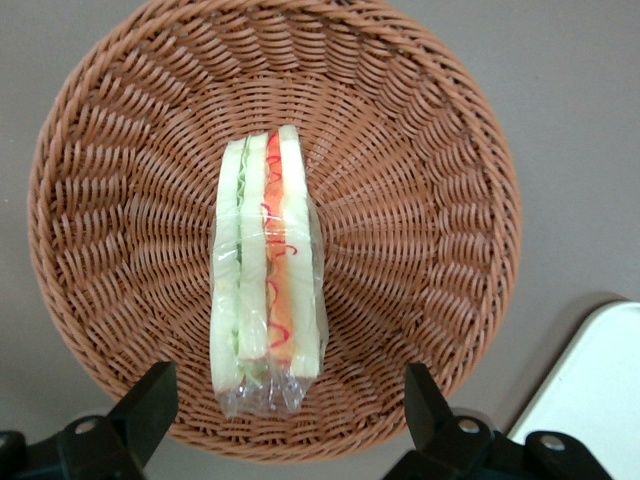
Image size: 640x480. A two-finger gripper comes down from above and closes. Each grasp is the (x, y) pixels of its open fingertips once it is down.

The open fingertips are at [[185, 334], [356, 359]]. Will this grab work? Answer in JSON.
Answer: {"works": true}

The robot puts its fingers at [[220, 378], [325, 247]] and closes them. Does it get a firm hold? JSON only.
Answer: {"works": false, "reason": "slips"}

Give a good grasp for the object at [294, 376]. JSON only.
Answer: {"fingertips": [[190, 340], [355, 289]]}

